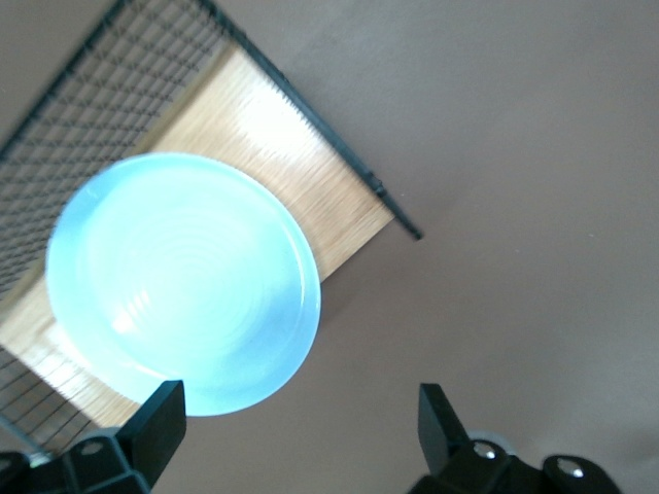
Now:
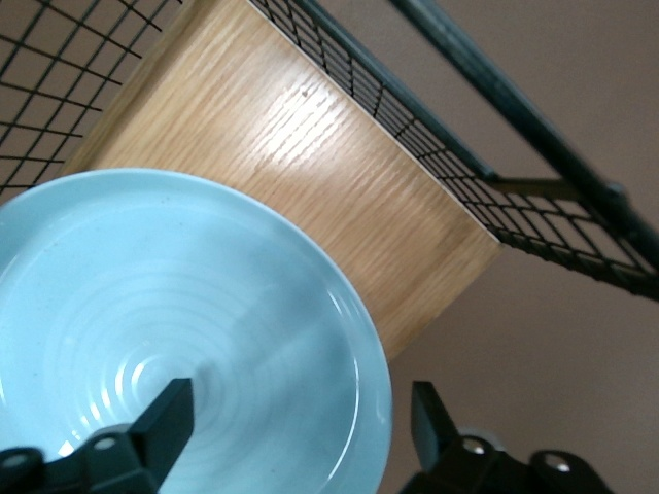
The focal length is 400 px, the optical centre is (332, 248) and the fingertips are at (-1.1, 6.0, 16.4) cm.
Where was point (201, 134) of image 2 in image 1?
[219, 133]
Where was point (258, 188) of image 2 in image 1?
[252, 168]
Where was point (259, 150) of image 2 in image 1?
[253, 145]
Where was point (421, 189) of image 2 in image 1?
[347, 177]
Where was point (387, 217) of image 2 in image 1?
[326, 192]
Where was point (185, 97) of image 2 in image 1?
[211, 110]
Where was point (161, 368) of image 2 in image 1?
[187, 273]
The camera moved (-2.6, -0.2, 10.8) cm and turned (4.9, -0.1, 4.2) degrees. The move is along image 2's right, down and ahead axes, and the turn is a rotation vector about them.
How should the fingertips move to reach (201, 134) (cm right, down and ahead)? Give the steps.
Match in image 1: (219, 133)
Lens distortion: small
With the camera's turn undone = (219, 133) rotated by (-4.9, 0.1, -4.2) degrees = (215, 178)
Parallax in y = 178 - 134 = 44 px
Pixels from centre = 178 - 248 = -70 px
Depth = (focal length * move down - pixels from centre * move ahead) / parallax = (400 * (-0.2) - (-70) * 10.8) / 44 = (-80 - (-756)) / 44 = 676 / 44 = 15.4 cm
Right of the camera = (x - centre x) * depth / focal length = (201 - 332) * 15.4 / 400 = -5.0 cm
Down from the camera = (y - centre y) * depth / focal length = (134 - 248) * 15.4 / 400 = -4.4 cm
Offset = (right, down, depth) - fingertips = (-5.0, -4.4, 15.4) - (-1.1, 6.0, 16.4) = (-3.9, -10.4, -1.0) cm
Would the fingertips close on that exact spot? no
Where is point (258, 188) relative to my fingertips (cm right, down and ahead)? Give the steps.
Match in image 1: (252, 168)
Lens distortion: small
With the camera's turn undone = (252, 168) rotated by (-4.9, 0.1, -4.2) degrees = (249, 209)
Parallax in y = 209 - 188 = 21 px
Pixels from centre = 209 - 248 = -39 px
Depth = (focal length * move down - pixels from centre * move ahead) / parallax = (400 * (-0.2) - (-39) * 10.8) / 21 = (-80 - (-421.2)) / 21 = 341.2 / 21 = 16.2 cm
Right of the camera = (x - centre x) * depth / focal length = (258 - 332) * 16.2 / 400 = -3.0 cm
Down from the camera = (y - centre y) * depth / focal length = (188 - 248) * 16.2 / 400 = -2.4 cm
Offset = (right, down, depth) - fingertips = (-3.0, -2.4, 16.2) - (-1.1, 6.0, 16.4) = (-1.9, -8.4, -0.2) cm
Would the fingertips close on that exact spot? no
